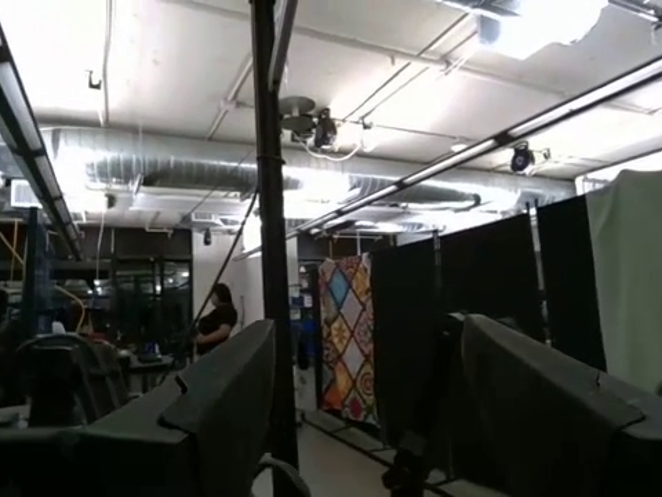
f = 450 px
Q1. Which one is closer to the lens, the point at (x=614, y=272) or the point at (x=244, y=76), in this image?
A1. The point at (x=614, y=272) is nearer the lens.

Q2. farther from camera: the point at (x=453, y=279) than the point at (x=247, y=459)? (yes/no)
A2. Yes.

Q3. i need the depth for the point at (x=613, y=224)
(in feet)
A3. Looks like 6.4 ft.

